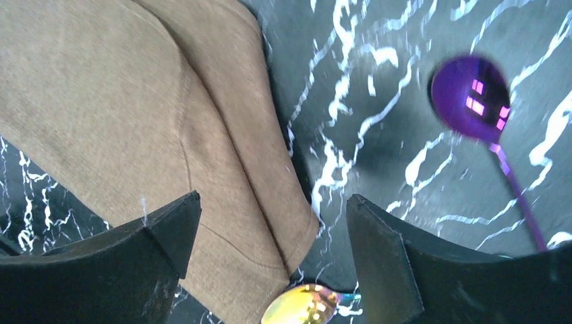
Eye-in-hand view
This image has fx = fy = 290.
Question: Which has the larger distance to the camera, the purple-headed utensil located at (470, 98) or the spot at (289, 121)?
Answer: Between the spot at (289, 121) and the purple-headed utensil located at (470, 98), the one that lies farther from the camera is the spot at (289, 121).

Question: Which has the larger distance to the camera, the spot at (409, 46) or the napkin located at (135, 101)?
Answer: Between the napkin located at (135, 101) and the spot at (409, 46), the one that lies farther from the camera is the napkin located at (135, 101).

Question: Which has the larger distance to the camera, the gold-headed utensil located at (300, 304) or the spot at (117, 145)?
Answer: Between the spot at (117, 145) and the gold-headed utensil located at (300, 304), the one that lies farther from the camera is the spot at (117, 145).

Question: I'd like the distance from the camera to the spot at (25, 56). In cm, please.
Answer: In this image, the depth of the spot at (25, 56) is roughly 30.0cm.

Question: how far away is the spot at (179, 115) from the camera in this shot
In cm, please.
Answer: The spot at (179, 115) has a depth from the camera of 22.7cm.

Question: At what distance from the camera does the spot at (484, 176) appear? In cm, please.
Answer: From where the picture was taken, the spot at (484, 176) is about 18.9cm away.

